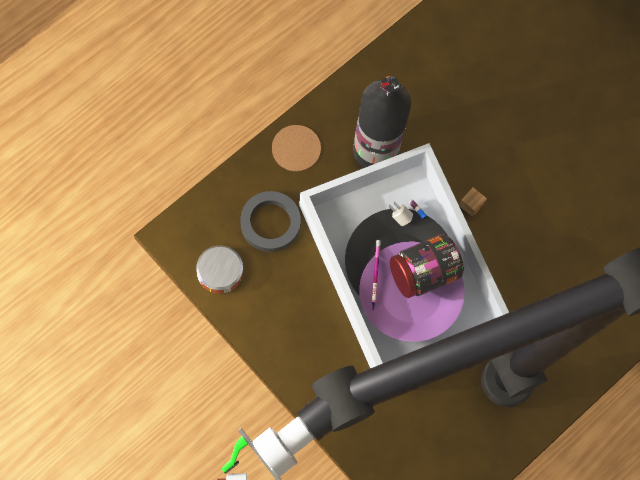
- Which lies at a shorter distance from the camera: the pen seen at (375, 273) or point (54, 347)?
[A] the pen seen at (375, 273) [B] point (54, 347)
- A
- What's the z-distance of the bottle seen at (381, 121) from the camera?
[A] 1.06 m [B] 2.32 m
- B
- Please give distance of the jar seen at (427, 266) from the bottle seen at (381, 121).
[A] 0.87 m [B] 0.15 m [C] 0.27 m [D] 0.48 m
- C
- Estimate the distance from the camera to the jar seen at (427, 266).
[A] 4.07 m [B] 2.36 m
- B
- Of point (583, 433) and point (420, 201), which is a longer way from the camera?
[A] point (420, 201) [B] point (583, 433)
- B
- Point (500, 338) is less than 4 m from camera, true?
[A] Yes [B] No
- A
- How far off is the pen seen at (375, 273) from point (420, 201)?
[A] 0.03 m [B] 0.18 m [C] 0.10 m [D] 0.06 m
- B
